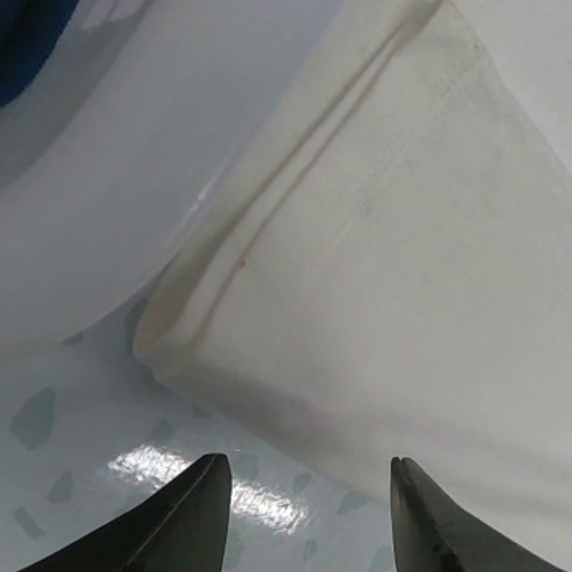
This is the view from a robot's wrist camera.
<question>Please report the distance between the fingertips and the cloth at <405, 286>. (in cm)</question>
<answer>Right now, the cloth at <405, 286> is 7.1 cm from the gripper tips.</answer>
